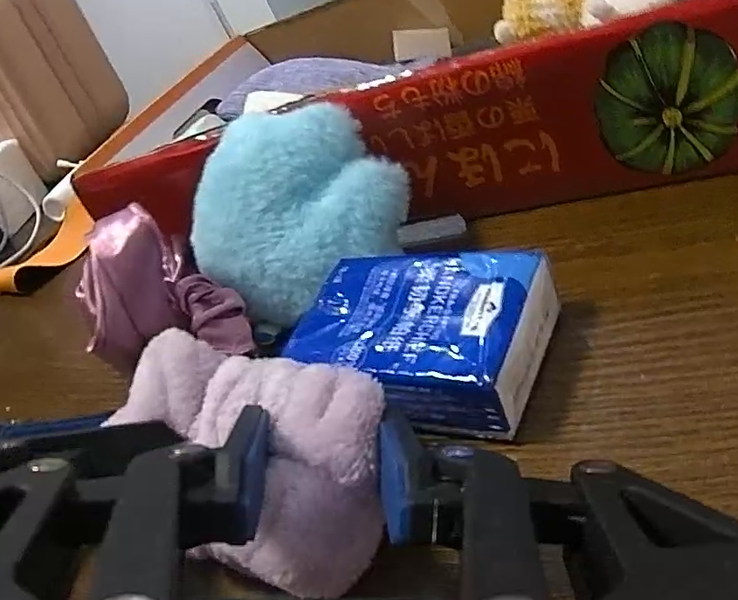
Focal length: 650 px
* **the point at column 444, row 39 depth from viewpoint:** 41.5 cm.
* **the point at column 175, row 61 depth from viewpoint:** 290.5 cm.
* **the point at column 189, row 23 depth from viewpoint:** 275.1 cm.
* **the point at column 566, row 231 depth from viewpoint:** 23.3 cm.
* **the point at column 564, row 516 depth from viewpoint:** 8.9 cm.
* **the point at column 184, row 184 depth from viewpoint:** 29.1 cm.
